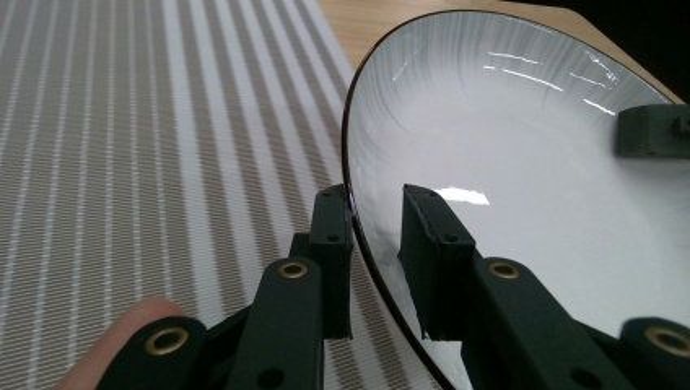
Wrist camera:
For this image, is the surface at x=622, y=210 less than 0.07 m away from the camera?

Nope

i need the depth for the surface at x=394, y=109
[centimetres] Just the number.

16.1

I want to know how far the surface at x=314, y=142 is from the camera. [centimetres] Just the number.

25.7

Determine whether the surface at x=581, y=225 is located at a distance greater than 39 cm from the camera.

Nope

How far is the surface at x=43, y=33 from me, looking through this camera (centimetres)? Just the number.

25.2

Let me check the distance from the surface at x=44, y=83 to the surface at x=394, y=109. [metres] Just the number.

0.229

